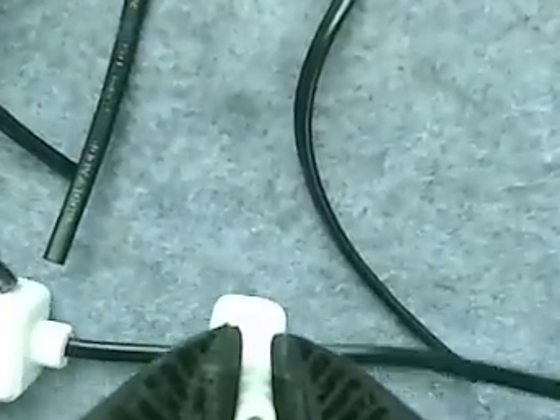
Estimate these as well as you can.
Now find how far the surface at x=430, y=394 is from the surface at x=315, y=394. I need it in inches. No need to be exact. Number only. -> 4
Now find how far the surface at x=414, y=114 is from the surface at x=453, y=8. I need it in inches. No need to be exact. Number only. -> 1
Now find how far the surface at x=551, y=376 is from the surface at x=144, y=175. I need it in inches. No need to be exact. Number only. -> 5
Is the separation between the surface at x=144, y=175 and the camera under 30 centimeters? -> Yes.
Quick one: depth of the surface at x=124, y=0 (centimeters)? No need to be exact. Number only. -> 18
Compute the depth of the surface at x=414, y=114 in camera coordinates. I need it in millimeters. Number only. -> 182
